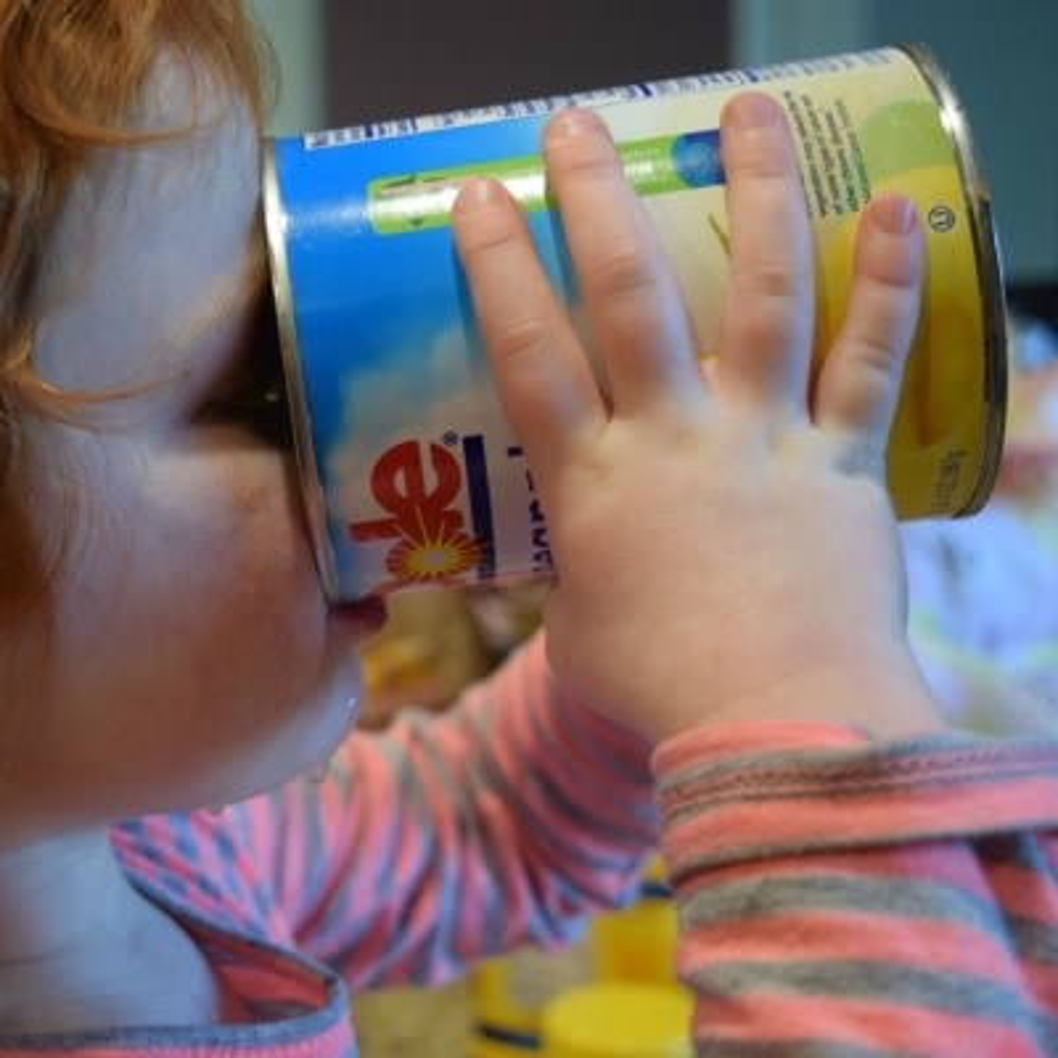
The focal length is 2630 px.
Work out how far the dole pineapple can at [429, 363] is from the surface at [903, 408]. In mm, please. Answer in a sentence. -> distance from the dole pineapple can at [429, 363] to the surface at [903, 408] is roughly 76 mm
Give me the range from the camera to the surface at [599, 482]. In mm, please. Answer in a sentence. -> In camera coordinates, the surface at [599, 482] has a depth of 414 mm.
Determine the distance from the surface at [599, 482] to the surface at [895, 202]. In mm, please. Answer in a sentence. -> From the surface at [599, 482] to the surface at [895, 202] it is 62 mm.
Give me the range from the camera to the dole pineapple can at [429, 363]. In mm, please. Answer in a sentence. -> Measured from the camera, the dole pineapple can at [429, 363] is 410 mm away.
